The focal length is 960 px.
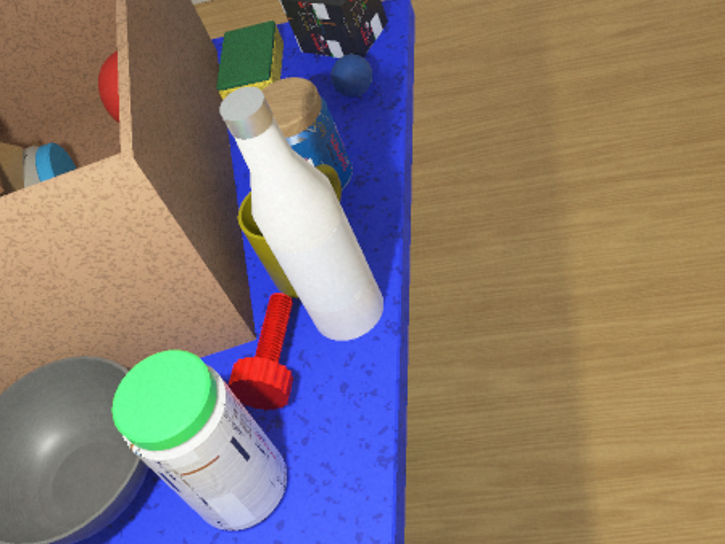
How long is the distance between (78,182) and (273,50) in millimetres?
394

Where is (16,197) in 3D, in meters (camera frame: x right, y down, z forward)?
(-0.231, -0.050, 0.644)

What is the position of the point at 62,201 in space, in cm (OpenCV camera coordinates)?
(-20.3, -4.7, 65.1)

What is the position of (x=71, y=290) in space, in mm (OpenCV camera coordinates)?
(-217, 14, 716)

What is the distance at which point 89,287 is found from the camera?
71.7 cm

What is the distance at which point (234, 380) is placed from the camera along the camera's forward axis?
0.723 meters

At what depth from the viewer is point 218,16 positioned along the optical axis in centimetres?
253.2

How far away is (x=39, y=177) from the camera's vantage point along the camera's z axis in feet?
2.974

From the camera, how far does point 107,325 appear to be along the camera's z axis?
2.471 ft

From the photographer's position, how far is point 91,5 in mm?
984

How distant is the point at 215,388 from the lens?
24.07 inches

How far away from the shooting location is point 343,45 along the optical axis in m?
0.971

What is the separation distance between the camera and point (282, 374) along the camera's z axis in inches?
28.62

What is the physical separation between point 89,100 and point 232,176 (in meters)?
0.247
